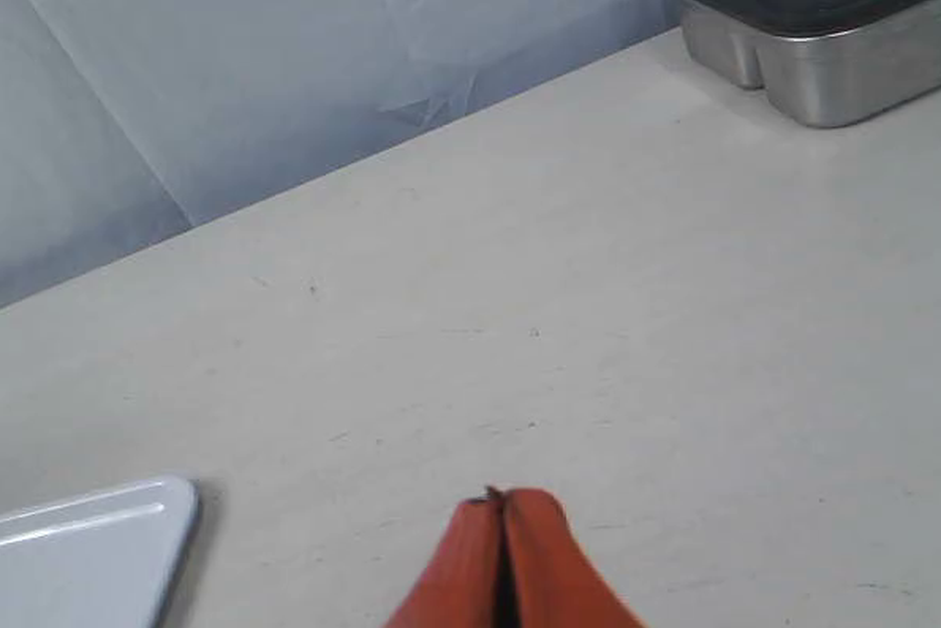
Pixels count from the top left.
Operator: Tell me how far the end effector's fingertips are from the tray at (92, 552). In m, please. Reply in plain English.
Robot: The tray at (92, 552) sits 0.346 m from the gripper's fingertips.
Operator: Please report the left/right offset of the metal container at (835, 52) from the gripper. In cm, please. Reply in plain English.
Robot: Taken left-right from the claw, the metal container at (835, 52) is located 18.4 cm right.
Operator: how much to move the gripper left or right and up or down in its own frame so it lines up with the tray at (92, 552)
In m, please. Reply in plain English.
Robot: The in-plane displacement from the gripper axis to the tray at (92, 552) amounts to 0.202 m left and 0.159 m down.
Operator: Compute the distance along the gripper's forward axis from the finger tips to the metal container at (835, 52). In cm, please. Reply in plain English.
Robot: The forward distance from the fingertips along the approach axis to the metal container at (835, 52) is 35.4 cm.
